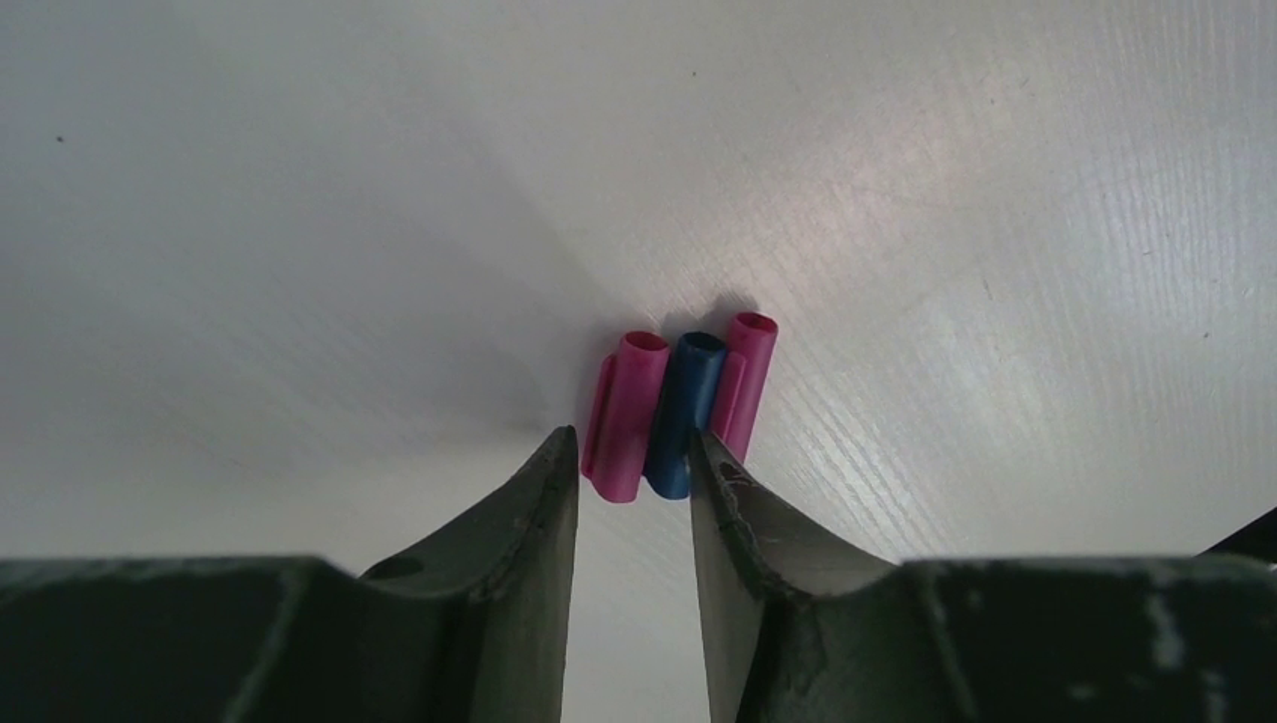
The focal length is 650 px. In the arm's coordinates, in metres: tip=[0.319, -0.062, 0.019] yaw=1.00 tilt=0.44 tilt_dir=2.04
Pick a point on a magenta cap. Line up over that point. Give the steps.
Magenta cap: at (631, 372)
Where the gripper would land: (634, 439)
Error right in the image ≈ -0.001 m
Error up in the image ≈ 0.017 m
Image right, in the arm's axes = (cos(yaw), sin(yaw)) = (cos(1.00), sin(1.00)) = (0.540, 0.841)
Image up, in the arm's axes = (-sin(yaw), cos(yaw)) = (-0.841, 0.540)
Move = error right × image right + error up × image up = -0.001 × (0.540, 0.841) + 0.017 × (-0.841, 0.540) = (-0.015, 0.008) m
New position = tip + move = (0.319, -0.062) + (-0.015, 0.008) = (0.304, -0.054) m
Distance to move = √((-0.015)² + 0.008²) = 0.017 m
Lined up before moving (within 0.02 m)? 0.017 < 0.02, so yes
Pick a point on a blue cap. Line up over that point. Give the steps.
Blue cap: at (693, 369)
Where the gripper would land: (634, 439)
Error right in the image ≈ 0.014 m
Error up in the image ≈ 0.017 m
Image right, in the arm's axes = (cos(yaw), sin(yaw)) = (cos(1.00), sin(1.00)) = (0.540, 0.841)
Image up, in the arm's axes = (-sin(yaw), cos(yaw)) = (-0.841, 0.540)
Move = error right × image right + error up × image up = 0.014 × (0.540, 0.841) + 0.017 × (-0.841, 0.540) = (-0.007, 0.021) m
New position = tip + move = (0.319, -0.062) + (-0.007, 0.021) = (0.312, -0.041) m
Distance to move = √((-0.007)² + 0.021²) = 0.022 m
Lined up before moving (within 0.02 m)? 0.022 ≥ 0.02, so no
